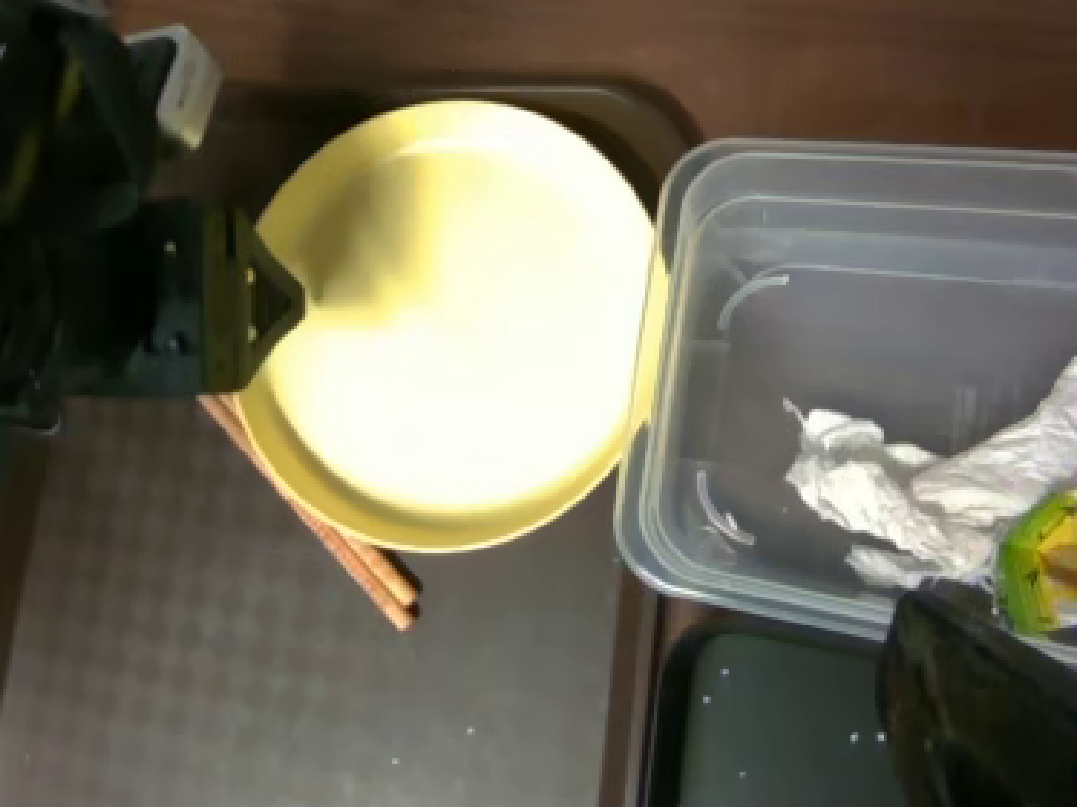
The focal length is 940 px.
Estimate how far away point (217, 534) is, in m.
0.409
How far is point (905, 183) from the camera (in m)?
0.272
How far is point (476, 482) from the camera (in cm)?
37.9
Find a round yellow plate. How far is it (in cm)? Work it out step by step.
Pixel: (456, 229)
Opposite edges: (421, 548), (473, 101)
Apparent size = √((473 - 421)² + (548 - 101)²) = 450 px
Physical size ≈ 18.8 cm
Depth = focal length × physical size / apparent size = 940 × 18.8 / 450 = 39.3 cm
